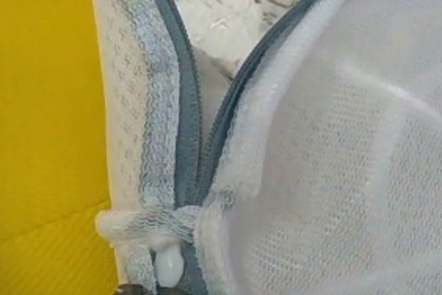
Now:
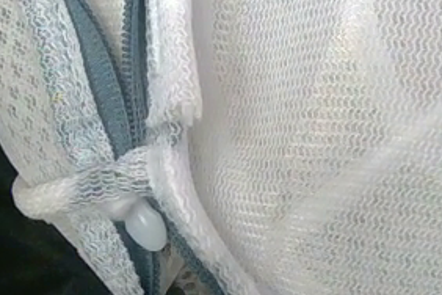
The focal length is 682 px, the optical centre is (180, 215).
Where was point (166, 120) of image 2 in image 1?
moved
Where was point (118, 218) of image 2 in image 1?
moved
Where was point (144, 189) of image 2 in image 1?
moved
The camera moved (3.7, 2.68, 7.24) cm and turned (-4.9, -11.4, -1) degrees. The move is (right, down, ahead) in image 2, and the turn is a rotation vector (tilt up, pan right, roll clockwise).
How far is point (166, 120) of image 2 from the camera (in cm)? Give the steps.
Match in image 1: it moved, so can't triangulate
Depth by eye ≈ 11.6 cm
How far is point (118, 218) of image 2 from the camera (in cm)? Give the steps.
Match in image 1: it moved, so can't triangulate
Depth by eye ≈ 12.2 cm
